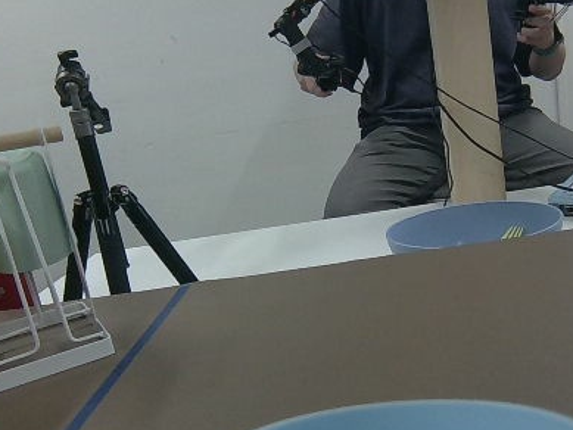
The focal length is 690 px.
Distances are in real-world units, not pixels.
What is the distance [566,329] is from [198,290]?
1.175 feet

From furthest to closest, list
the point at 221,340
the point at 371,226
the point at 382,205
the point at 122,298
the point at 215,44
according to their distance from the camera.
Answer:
1. the point at 215,44
2. the point at 382,205
3. the point at 371,226
4. the point at 122,298
5. the point at 221,340

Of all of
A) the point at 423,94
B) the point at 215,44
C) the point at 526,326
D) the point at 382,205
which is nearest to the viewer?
the point at 526,326

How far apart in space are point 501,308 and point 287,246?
72.6 centimetres

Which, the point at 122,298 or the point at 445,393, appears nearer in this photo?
the point at 445,393

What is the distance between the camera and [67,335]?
60.1cm

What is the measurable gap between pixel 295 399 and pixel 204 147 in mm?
2229

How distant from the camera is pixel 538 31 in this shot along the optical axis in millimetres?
1412

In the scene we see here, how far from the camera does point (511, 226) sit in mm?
805

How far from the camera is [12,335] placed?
2.021ft

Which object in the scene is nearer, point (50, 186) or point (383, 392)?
point (383, 392)

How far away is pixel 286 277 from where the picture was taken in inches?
25.91

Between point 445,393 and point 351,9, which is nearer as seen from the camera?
point 445,393

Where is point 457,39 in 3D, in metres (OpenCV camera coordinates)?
(0.293, -0.302, 1.174)

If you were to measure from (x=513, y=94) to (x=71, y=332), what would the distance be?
1.29m

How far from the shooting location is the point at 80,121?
848 mm

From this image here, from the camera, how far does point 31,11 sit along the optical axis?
252.2 cm

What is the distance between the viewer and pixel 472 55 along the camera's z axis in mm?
1175

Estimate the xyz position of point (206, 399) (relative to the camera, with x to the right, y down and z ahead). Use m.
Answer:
(-0.050, 0.116, 0.431)

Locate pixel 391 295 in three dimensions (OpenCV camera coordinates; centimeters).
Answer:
(8.6, 6.6, 55.6)

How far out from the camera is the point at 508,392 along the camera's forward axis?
36.4 centimetres

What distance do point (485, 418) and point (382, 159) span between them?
52.28 inches

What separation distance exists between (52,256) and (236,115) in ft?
6.63
